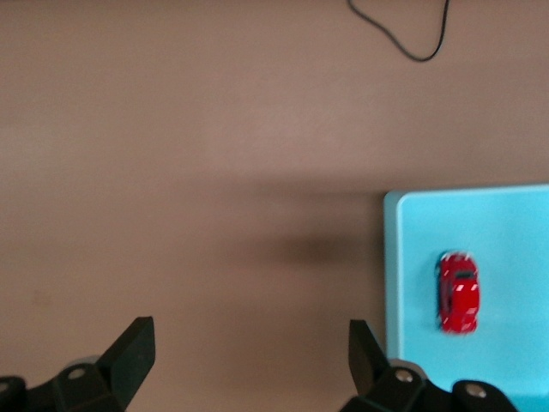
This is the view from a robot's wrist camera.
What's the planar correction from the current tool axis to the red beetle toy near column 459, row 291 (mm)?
right 241 mm, down 74 mm
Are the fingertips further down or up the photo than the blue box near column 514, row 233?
down
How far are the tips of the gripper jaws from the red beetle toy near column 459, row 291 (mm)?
~347 mm
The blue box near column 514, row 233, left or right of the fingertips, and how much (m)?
right 0.325 m
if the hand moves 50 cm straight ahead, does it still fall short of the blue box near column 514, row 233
no
